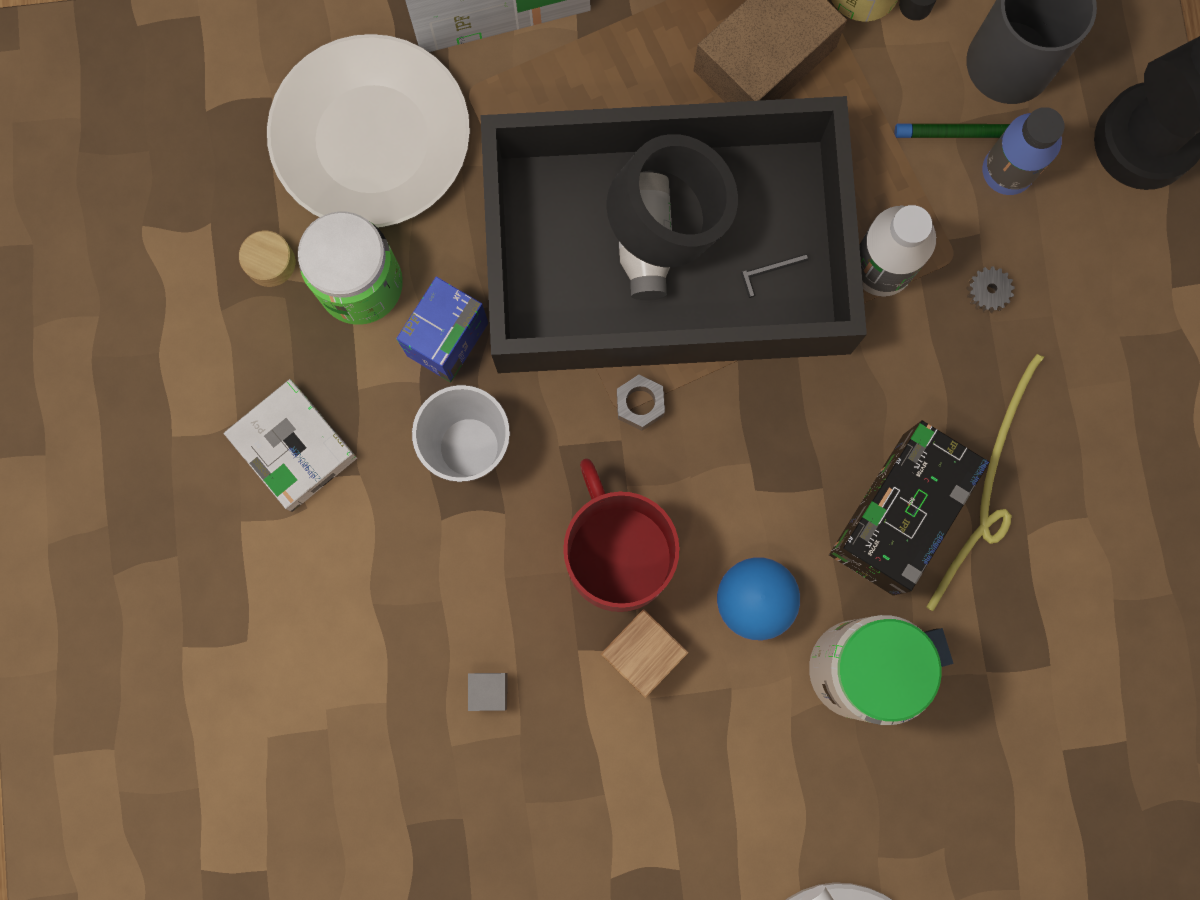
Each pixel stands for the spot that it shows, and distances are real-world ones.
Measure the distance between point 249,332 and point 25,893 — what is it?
1.610 feet

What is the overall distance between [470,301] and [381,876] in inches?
18.49

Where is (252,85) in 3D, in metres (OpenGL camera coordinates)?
(-0.304, 0.319, -1.266)

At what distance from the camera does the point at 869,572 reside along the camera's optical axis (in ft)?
3.819

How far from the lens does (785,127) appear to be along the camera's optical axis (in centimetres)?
121.4

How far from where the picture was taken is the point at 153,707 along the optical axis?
1188 mm

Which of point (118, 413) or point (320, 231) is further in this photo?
point (118, 413)

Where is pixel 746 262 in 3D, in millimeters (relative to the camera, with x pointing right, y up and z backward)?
(125, 160, -1238)

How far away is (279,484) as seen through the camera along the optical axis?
1188 mm

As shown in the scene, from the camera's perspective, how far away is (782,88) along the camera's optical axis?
1.235 metres

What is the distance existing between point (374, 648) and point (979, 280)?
595mm

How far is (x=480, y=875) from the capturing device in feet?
3.834

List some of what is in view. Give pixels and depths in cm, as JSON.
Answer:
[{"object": "box", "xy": [290, 445], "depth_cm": 119.2}, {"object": "nut", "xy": [645, 387], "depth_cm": 120.6}]

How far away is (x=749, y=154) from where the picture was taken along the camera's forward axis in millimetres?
1252

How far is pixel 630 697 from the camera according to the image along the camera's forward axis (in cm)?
118.9

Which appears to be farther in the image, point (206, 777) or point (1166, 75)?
point (206, 777)

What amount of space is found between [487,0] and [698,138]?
210 millimetres
